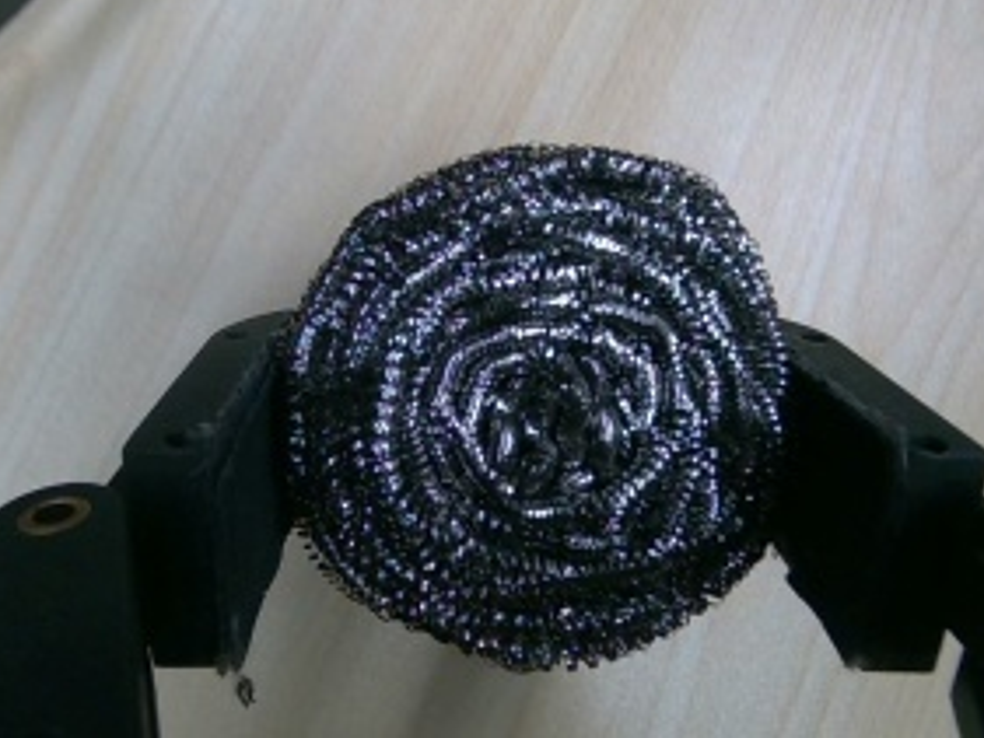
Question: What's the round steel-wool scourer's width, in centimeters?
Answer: 5.2 cm

